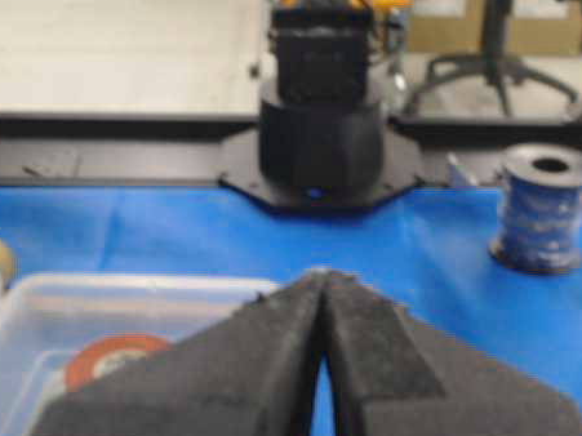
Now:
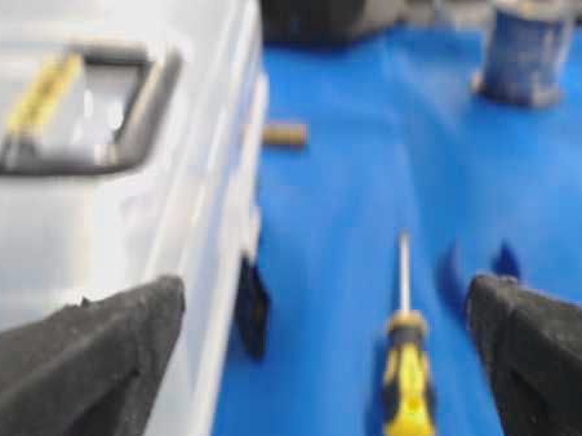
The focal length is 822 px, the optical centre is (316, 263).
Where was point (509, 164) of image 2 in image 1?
[530, 338]
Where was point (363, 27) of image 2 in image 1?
[381, 192]
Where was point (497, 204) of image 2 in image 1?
hidden
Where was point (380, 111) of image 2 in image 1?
[399, 282]
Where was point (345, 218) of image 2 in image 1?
hidden
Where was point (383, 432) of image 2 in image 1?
out of view
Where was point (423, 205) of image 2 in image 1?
hidden
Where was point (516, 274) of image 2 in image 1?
out of view
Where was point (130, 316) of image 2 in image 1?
on the gripper
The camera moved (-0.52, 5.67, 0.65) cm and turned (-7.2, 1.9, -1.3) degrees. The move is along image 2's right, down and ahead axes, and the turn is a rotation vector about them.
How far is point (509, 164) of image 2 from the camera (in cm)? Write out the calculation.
In image 1: (530, 338)
Lens distortion: small
Corrected for the turn = (530, 338) rotated by (7.2, -1.9, 1.3) degrees = (500, 239)
Disparity in y = 239 - 164 = 75 px
Pixels from centre = 239 - 263 = -24 px
Depth = (focal length × move down - pixels from centre × move ahead) / disparity = (822 × 5.67 - (-24) × 0.65) / 75 = (4660.74 - (-15.6)) / 75 = 4676.34 / 75 = 62.4 cm
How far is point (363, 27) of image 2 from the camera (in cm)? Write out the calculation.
In image 1: (381, 192)
Lens distortion: small
Corrected for the turn = (381, 192) rotated by (7.2, -1.9, 1.3) degrees = (357, 88)
Disparity in y = 88 - 27 = 61 px
Pixels from centre = 88 - 263 = -175 px
Depth = (focal length × move down - pixels from centre × move ahead) / disparity = (822 × 5.67 - (-175) × 0.65) / 61 = (4660.74 - (-113.75)) / 61 = 4774.49 / 61 = 78.3 cm
